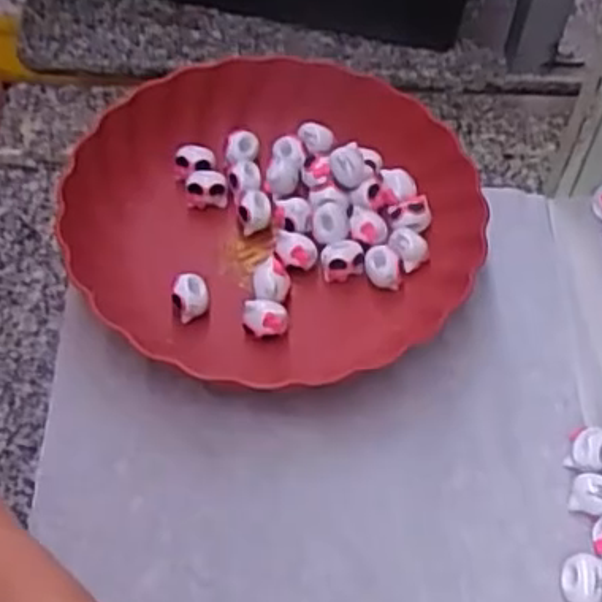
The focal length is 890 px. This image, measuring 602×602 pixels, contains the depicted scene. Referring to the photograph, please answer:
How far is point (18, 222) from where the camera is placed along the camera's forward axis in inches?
22.32

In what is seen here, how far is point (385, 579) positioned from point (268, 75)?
330 millimetres

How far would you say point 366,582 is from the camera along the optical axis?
43.7 centimetres

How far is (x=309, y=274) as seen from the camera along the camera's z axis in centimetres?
54.4

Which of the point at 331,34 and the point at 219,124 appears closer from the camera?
the point at 219,124

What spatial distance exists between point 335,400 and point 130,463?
0.12 meters

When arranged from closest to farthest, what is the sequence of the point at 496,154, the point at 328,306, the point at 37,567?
1. the point at 37,567
2. the point at 328,306
3. the point at 496,154

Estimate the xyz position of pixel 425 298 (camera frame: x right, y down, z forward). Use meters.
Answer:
(0.075, -0.001, 0.531)

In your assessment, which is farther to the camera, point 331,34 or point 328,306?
point 331,34

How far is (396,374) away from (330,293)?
7.4 cm

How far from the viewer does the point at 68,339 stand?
1.702 feet

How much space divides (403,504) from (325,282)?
151 millimetres

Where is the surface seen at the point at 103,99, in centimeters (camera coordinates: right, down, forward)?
(-14.0, -14.4, 63.8)

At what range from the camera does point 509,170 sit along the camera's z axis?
615 mm

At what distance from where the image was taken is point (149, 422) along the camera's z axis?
49.1cm

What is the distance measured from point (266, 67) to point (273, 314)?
0.18m

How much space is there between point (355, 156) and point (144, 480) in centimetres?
24.2

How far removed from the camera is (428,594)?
432 millimetres

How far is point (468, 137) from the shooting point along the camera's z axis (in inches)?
24.76

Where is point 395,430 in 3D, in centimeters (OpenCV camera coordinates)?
(5.2, 7.1, 48.6)

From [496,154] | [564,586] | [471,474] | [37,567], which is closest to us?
[37,567]

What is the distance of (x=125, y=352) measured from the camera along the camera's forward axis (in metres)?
0.51

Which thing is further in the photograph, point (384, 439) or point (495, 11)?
point (495, 11)
